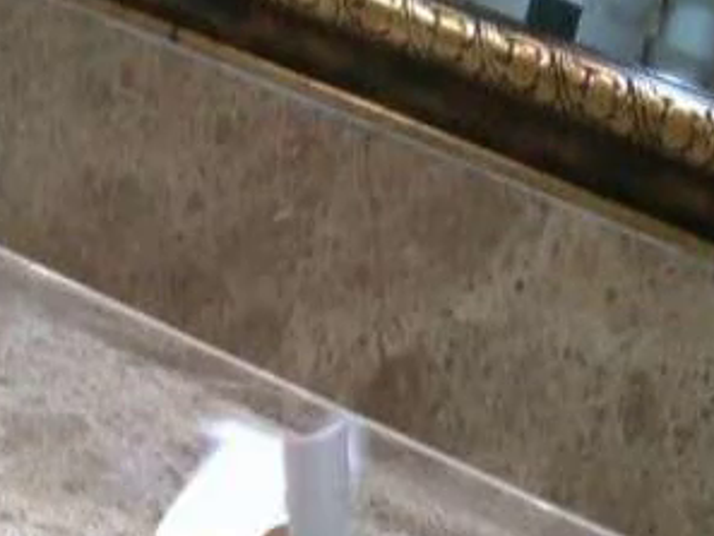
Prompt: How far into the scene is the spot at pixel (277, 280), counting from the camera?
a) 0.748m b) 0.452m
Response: b

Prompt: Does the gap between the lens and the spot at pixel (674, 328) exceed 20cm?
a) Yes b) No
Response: a

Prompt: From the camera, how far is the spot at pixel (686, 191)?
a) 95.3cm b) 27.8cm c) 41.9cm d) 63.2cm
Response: c

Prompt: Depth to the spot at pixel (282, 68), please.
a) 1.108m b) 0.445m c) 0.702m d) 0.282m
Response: b

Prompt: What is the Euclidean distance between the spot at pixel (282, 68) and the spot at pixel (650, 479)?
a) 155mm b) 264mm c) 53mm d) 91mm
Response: b

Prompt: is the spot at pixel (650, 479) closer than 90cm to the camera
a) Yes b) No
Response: a

